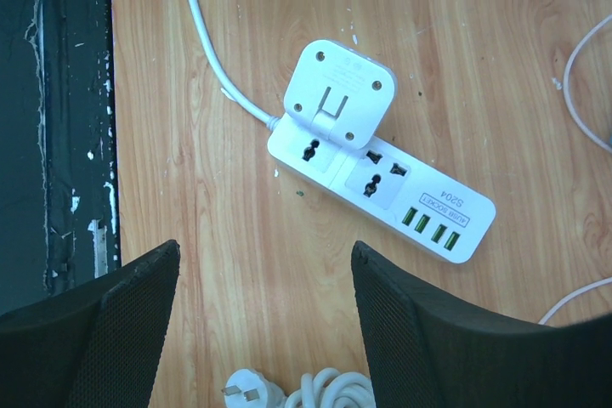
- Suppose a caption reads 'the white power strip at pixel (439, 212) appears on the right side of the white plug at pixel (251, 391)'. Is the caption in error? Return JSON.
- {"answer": "no"}
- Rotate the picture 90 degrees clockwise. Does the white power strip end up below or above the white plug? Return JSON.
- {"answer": "below"}
